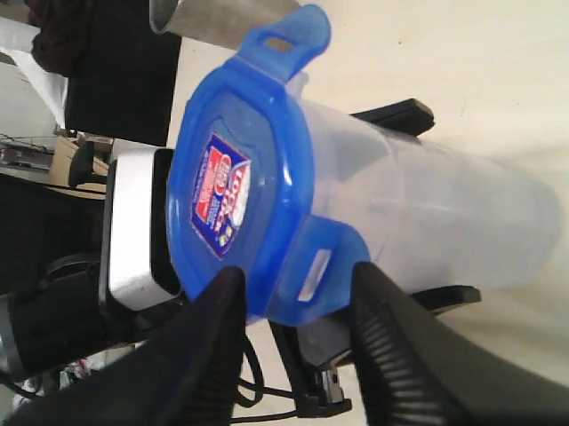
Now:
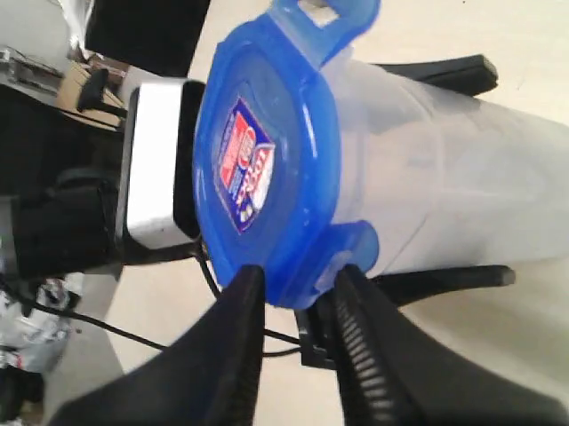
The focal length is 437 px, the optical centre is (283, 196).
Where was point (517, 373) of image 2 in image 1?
hidden
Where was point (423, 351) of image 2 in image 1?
on the gripper
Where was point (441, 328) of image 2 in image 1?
hidden
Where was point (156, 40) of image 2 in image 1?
[133, 109]
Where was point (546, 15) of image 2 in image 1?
[473, 44]
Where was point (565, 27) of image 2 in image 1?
[492, 52]
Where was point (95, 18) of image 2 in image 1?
[70, 100]
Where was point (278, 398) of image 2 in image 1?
out of view
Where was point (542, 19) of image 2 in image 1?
[471, 48]
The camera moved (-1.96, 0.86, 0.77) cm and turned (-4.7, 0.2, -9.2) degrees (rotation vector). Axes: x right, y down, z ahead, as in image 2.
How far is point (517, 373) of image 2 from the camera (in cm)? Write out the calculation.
Same point in image 1: hidden, so can't triangulate
Estimated depth ≈ 21.8 cm
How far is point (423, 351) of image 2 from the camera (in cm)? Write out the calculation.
Same point in image 1: it moves with the camera, so can't triangulate
Estimated depth ≈ 7.3 cm
